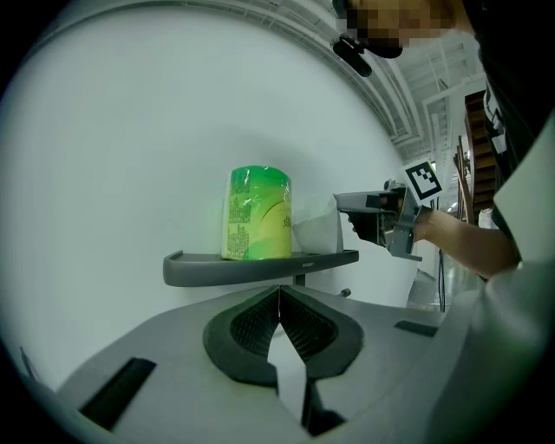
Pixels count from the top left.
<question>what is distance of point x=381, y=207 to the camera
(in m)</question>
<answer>0.165 metres</answer>
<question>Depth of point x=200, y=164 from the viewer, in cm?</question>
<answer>18.4 centimetres</answer>
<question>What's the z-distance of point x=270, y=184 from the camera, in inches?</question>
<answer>5.5 inches</answer>
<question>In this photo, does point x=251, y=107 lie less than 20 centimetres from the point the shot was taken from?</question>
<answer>no</answer>
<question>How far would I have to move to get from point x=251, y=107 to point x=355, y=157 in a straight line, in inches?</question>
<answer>17.8 inches</answer>
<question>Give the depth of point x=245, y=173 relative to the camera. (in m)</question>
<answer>0.137 metres</answer>
